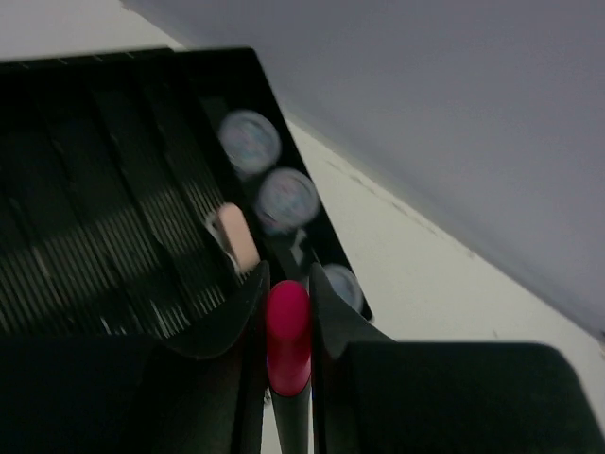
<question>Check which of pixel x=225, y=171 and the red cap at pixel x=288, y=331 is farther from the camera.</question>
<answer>pixel x=225, y=171</answer>
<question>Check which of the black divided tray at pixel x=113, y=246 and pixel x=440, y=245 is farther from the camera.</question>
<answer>pixel x=440, y=245</answer>
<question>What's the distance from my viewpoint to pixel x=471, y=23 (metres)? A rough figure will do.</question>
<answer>0.31 metres</answer>
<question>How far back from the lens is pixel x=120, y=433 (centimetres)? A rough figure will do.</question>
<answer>4 centimetres</answer>
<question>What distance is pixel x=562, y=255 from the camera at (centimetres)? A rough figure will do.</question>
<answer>55 centimetres</answer>
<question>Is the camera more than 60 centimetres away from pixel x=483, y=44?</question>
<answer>no</answer>
